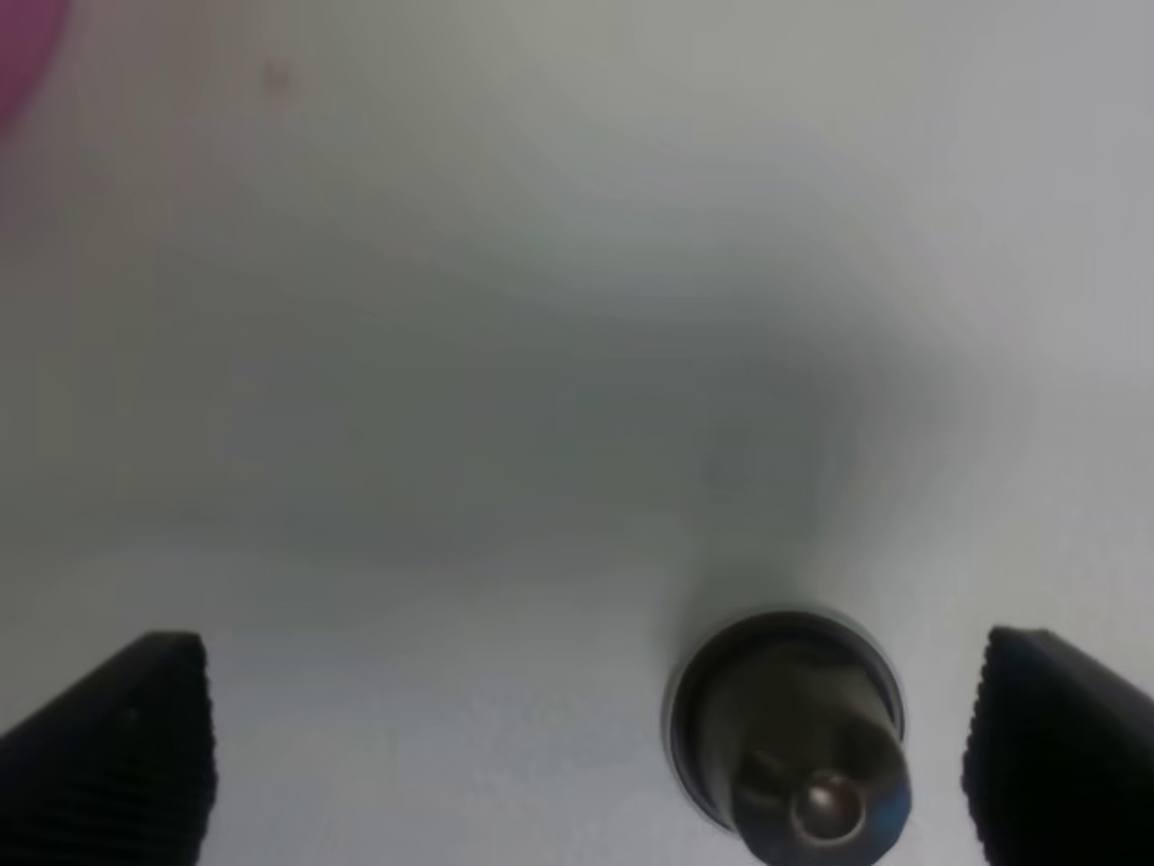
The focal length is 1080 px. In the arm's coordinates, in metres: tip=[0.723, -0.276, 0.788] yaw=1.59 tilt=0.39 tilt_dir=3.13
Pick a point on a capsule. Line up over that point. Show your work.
Capsule: pixel (790, 742)
Where the gripper would land: (599, 637)
Offset right in the image ≈ 0.023 m
Offset up in the image ≈ -0.006 m
Image right, in the arm's axes = (cos(yaw), sin(yaw)) = (cos(1.59), sin(1.59)) = (-0.019, 1.000)
Image up, in the arm's axes = (-sin(yaw), cos(yaw)) = (-1.000, -0.019)
Move = offset right × image right + offset up × image up = 0.023 × (-0.019, 1.000) + (-0.006) × (-1.000, -0.019) = (0.006, 0.023) m
New position = tip + move = (0.723, -0.276) + (0.006, 0.023) = (0.729, -0.253) m
Distance to move = √(0.006² + 0.023²) = 0.024 m
Lined up before moving (within 0.02 m)? 0.024 ≥ 0.02, so no
